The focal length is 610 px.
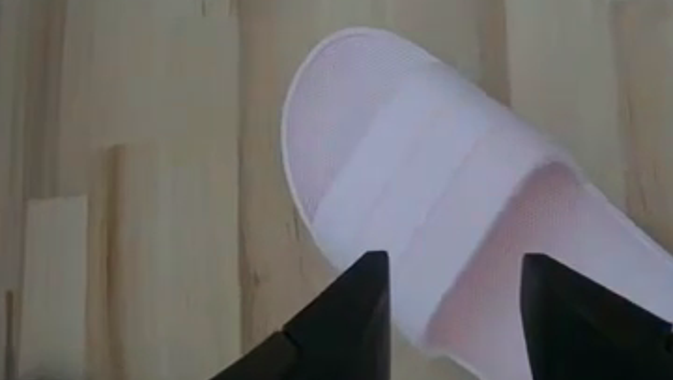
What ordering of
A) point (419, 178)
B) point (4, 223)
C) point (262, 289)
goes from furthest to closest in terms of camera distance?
1. point (4, 223)
2. point (262, 289)
3. point (419, 178)

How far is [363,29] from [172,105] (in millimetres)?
113

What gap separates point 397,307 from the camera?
226mm

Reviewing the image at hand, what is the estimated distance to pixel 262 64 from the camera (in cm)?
32.0

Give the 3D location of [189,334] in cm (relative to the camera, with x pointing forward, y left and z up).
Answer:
(31.9, 7.4, -7.3)

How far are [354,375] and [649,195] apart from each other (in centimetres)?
22.3

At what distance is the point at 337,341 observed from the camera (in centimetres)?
7.2

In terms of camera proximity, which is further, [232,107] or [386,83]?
[232,107]

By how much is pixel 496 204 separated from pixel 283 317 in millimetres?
137

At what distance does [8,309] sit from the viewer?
0.362 meters

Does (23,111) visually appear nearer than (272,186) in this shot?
No

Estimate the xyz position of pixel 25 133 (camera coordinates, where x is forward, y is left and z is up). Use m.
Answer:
(0.371, 0.180, 0.033)

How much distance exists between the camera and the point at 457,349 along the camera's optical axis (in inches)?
9.15

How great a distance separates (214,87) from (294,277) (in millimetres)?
111

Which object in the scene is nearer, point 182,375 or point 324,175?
point 324,175

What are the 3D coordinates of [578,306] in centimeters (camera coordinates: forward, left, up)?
(7.9, -3.3, -1.6)

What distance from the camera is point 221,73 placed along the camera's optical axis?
0.328m

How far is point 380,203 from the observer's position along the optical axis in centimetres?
23.5

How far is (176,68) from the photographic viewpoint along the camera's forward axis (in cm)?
33.9

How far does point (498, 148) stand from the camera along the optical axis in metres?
0.212

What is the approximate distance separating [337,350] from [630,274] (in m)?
0.189

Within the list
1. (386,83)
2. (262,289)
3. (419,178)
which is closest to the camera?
(419,178)

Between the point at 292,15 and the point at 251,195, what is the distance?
9.5 cm
